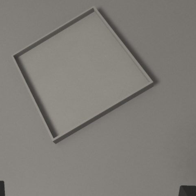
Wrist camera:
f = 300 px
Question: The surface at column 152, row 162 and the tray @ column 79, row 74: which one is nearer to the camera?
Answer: The surface at column 152, row 162 and the tray @ column 79, row 74 differ in depth, and the closer of them is the surface at column 152, row 162.

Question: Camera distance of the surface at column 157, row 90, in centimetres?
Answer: The camera is separated from the surface at column 157, row 90 by 33.2 centimeters.

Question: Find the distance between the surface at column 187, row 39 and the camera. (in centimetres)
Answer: The surface at column 187, row 39 lies at roughly 35.1 centimeters from the camera.

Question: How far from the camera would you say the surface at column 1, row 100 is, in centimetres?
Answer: Looking through the camera, the surface at column 1, row 100 is about 36.8 centimeters away.

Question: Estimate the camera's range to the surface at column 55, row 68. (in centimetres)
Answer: The depth of the surface at column 55, row 68 is 36.8 centimeters.

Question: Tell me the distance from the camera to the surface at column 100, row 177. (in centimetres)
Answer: Relative to the camera, the surface at column 100, row 177 sits at a depth of 30.5 centimeters.

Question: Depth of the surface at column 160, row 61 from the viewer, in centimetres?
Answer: The surface at column 160, row 61 lies at roughly 34.6 centimeters from the camera.

